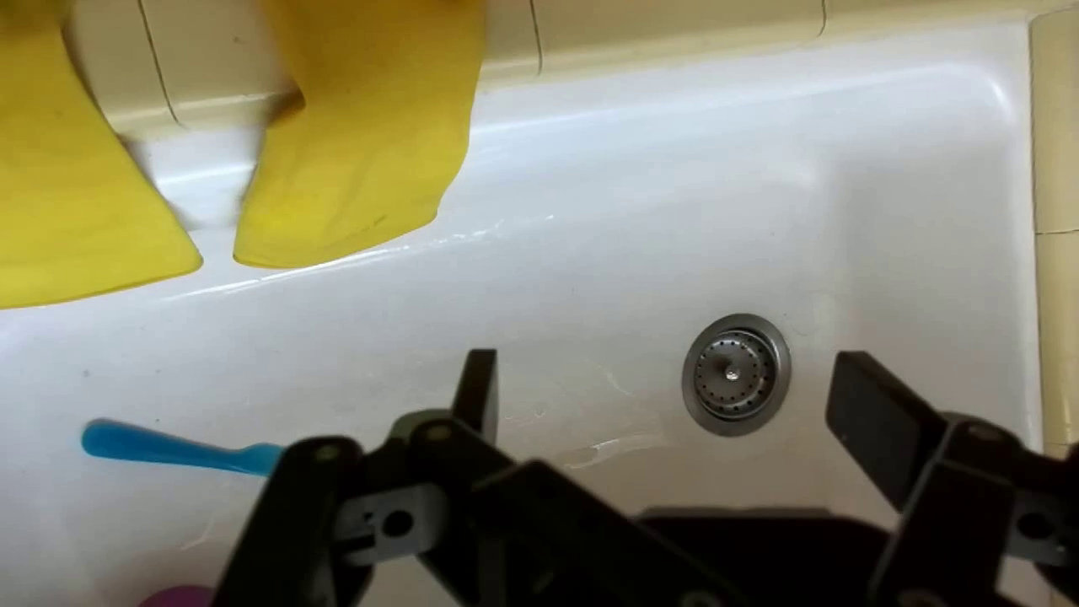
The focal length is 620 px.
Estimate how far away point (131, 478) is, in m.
0.418
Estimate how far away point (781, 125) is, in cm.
46.6
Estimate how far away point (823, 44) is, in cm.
33.6
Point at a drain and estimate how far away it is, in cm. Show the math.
Location: (736, 372)
Edges: (719, 434), (753, 315)
Span in the image = √((753 − 719)² + (434 − 315)²) = 124 px
Physical span ≈ 11.2 cm
Depth = focal length × physical span ÷ span in the image = 620 × 11.2 ÷ 124 = 56.0 cm
